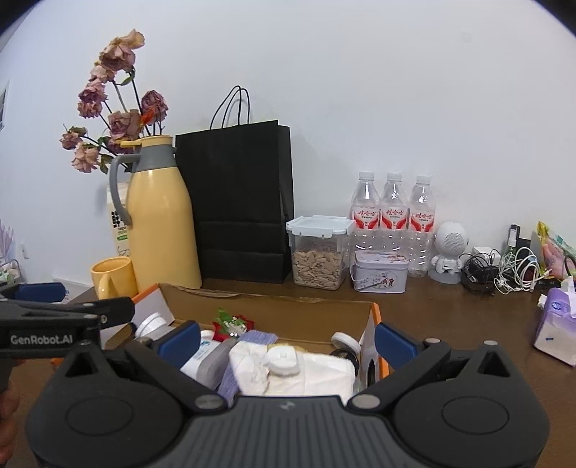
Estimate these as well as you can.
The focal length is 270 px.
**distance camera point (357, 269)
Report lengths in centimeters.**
49.5 centimeters

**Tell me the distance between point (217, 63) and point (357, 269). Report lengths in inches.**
23.5 inches

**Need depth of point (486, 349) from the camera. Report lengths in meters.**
0.072 meters

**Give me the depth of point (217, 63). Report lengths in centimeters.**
52.4 centimeters

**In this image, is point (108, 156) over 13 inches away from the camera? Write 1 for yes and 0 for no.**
1

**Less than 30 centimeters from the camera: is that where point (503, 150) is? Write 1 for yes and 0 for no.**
0

